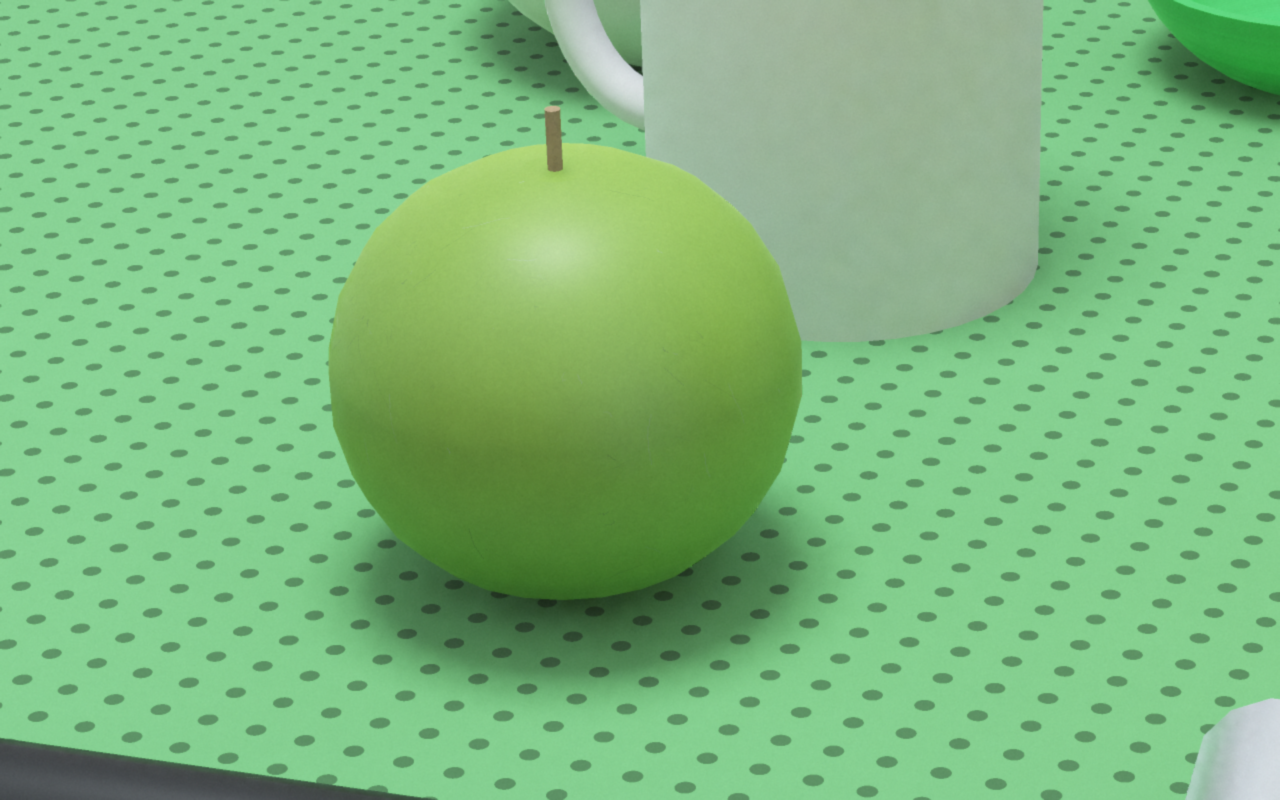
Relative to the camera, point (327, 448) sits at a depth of 23.3 in.
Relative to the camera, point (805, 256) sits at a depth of 24.3 in.
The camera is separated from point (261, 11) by 31.7 in.
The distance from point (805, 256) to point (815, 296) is 0.3 in.
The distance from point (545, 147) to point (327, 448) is 3.5 in.
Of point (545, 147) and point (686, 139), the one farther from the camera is point (686, 139).
